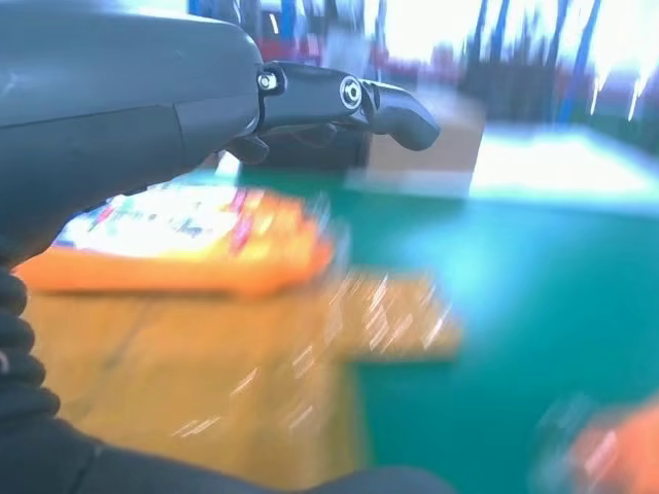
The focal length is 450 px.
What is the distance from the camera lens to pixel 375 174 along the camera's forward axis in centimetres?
80.6

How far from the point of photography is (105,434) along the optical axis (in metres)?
0.27

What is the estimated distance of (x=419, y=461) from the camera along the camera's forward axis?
0.28 m

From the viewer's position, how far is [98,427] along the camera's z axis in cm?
27.9

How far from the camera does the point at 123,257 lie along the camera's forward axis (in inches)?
14.97
